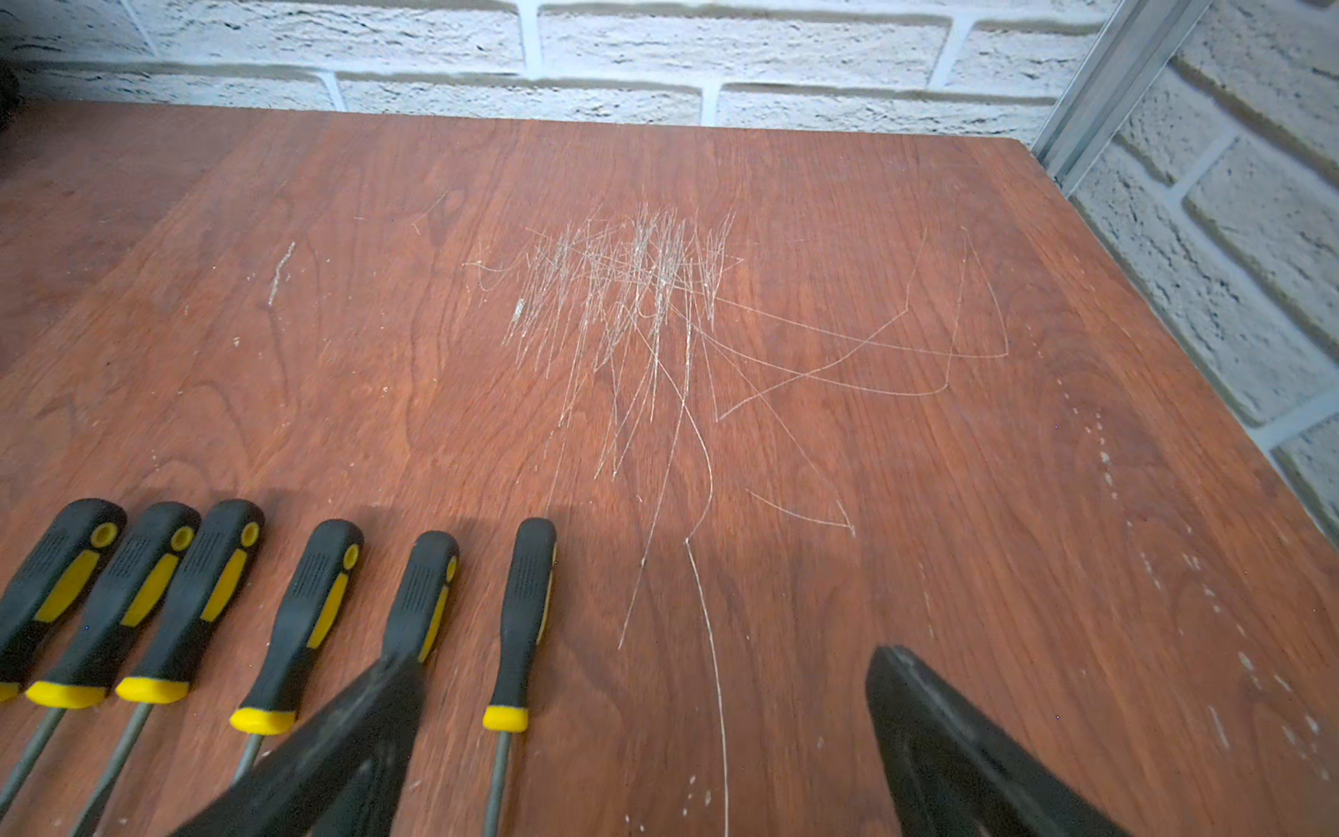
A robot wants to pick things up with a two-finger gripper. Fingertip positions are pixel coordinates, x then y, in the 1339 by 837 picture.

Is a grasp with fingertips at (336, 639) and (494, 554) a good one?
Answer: No

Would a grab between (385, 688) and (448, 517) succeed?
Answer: Yes

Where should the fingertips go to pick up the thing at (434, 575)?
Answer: [[379, 591], [484, 599]]

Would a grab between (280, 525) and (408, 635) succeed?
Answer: No

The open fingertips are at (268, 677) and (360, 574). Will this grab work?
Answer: No

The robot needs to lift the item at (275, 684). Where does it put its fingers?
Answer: [[266, 617], [368, 628]]

